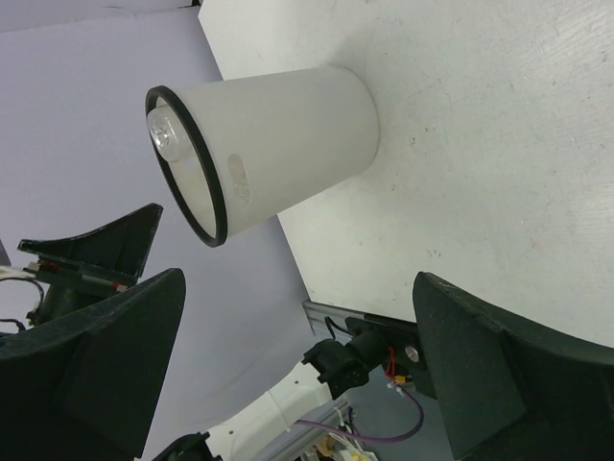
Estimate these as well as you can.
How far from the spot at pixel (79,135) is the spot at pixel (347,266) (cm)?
58.4
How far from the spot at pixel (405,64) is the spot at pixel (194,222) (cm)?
33.2
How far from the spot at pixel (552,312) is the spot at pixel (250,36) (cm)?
63.4
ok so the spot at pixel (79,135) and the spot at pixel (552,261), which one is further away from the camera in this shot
spot at pixel (79,135)
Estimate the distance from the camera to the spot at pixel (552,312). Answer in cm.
38.8
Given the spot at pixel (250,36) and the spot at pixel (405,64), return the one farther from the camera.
spot at pixel (250,36)
